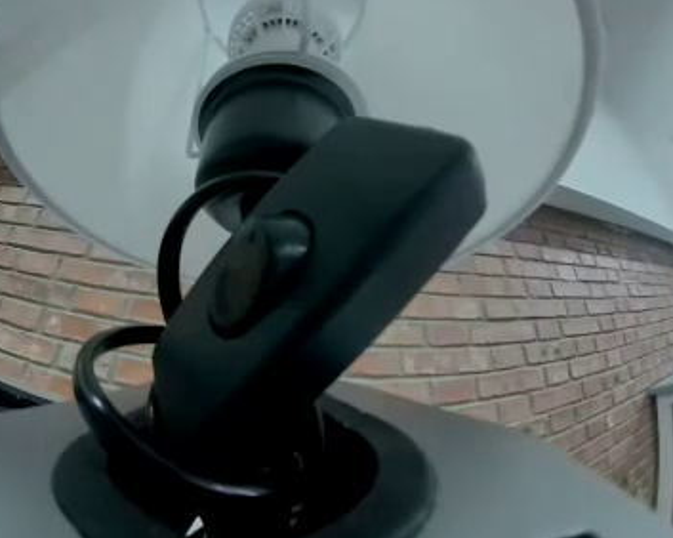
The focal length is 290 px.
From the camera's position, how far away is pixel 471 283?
0.73 m

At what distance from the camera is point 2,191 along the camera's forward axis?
0.41 metres

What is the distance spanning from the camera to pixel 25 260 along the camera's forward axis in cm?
39.7

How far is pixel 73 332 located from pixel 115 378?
0.13 m

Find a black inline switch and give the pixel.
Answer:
[298,287]

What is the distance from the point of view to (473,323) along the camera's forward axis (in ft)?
2.25

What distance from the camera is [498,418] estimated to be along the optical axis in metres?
0.62

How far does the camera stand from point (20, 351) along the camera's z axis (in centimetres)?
34.1

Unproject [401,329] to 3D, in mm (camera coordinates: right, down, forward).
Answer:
(137, 126, 621)

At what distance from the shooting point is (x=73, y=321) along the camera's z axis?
40.4cm

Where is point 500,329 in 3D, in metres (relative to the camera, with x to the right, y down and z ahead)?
(0.406, 0.150, 0.705)

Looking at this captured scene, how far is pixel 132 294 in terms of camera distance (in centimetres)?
46.6
